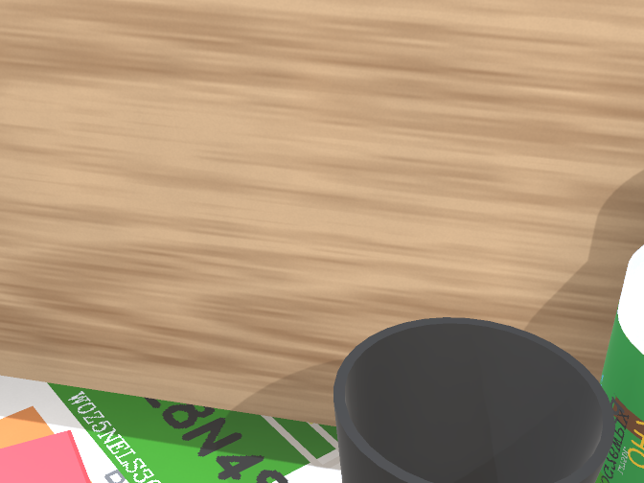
The distance from the camera to the spot at pixel (313, 290) comes out to 34cm.
The distance from the camera to the spot at pixel (321, 393) comes out to 37cm.
The depth of the spot at pixel (89, 206) is 34cm.
In this image, the depth of the spot at pixel (323, 399) is roughly 37cm.
The depth at the spot at pixel (13, 285) is 37cm.
